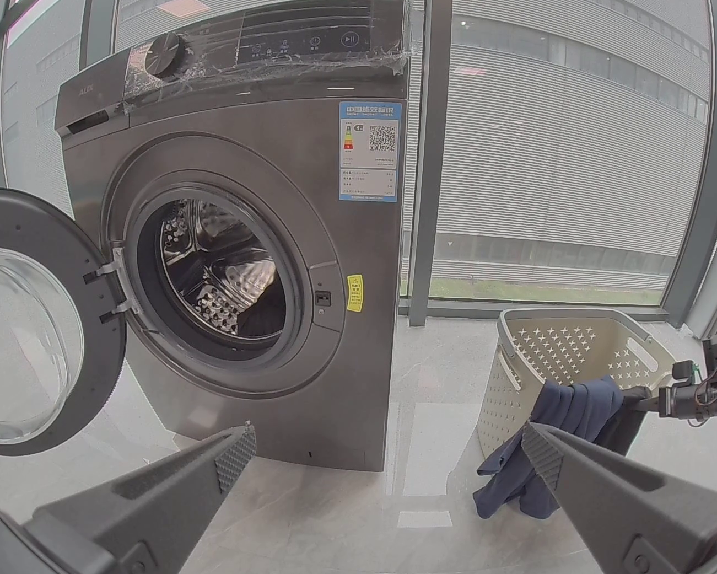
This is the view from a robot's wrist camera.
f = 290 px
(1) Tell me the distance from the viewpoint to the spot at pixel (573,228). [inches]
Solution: around 41.0 inches
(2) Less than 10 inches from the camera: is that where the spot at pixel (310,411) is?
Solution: no
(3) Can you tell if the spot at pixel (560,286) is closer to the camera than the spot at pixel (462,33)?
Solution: no
